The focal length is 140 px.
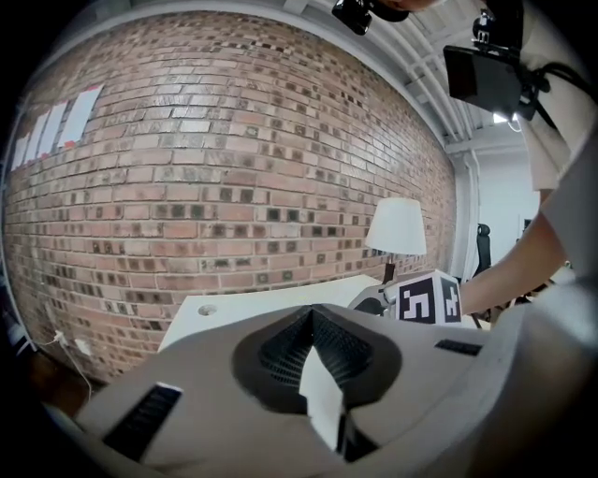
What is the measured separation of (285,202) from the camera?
510mm

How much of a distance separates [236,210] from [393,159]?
97.6 cm

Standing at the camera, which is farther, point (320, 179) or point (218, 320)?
point (320, 179)

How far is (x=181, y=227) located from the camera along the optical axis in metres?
0.380

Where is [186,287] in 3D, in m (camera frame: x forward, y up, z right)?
(0.405, -0.170, -0.388)

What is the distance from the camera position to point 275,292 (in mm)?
503

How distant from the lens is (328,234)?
60.4cm

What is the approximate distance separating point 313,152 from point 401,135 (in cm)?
87.7

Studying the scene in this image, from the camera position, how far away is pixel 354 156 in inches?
23.91

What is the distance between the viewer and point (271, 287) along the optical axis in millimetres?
530

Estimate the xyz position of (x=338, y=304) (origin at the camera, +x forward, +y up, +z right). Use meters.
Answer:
(0.445, -0.224, 0.132)

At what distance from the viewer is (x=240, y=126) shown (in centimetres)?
39.8

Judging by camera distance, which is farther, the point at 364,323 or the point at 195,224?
the point at 195,224

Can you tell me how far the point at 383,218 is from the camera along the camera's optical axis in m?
0.401

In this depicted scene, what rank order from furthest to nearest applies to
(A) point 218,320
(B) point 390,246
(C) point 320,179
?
(C) point 320,179 > (B) point 390,246 > (A) point 218,320

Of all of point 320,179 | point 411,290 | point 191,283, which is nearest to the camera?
point 411,290

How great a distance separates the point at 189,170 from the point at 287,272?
50.3 cm

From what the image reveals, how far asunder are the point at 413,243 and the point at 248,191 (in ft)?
1.795

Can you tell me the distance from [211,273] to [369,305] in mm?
477

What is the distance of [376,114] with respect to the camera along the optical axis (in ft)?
2.103

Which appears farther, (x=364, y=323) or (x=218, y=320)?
(x=218, y=320)

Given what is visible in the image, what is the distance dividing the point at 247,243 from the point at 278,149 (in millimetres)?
364

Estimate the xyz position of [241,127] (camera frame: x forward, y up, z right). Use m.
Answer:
(0.402, 0.392, -0.207)
